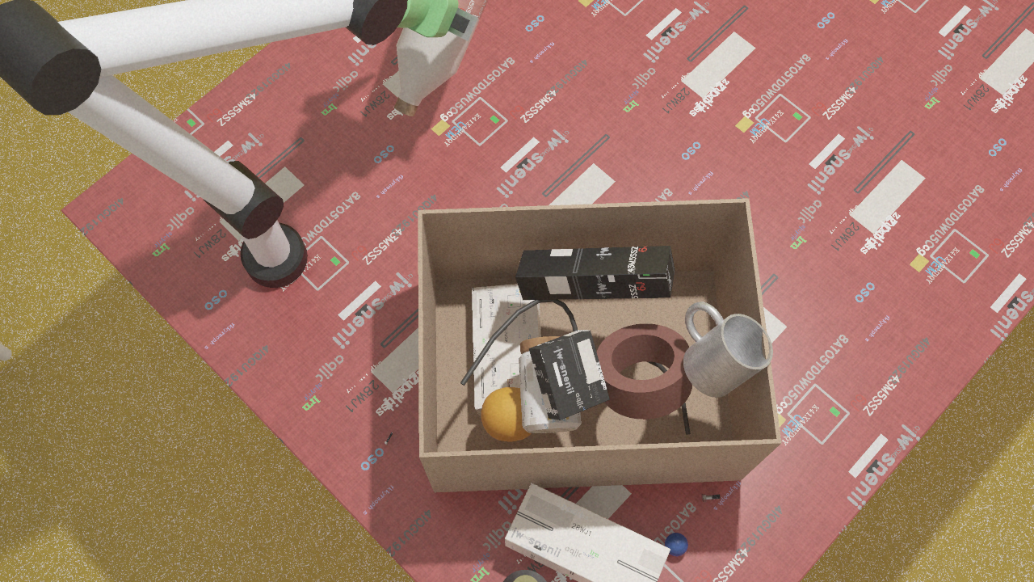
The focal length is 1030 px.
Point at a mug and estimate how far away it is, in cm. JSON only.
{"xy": [715, 356], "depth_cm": 115.7}
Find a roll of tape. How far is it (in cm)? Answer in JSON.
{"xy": [650, 391], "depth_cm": 120.1}
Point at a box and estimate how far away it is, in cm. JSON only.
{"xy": [582, 541], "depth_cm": 124.5}
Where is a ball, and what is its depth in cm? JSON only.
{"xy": [676, 544], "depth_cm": 128.3}
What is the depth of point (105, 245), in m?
1.46
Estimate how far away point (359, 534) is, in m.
2.10
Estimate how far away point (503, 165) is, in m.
1.51
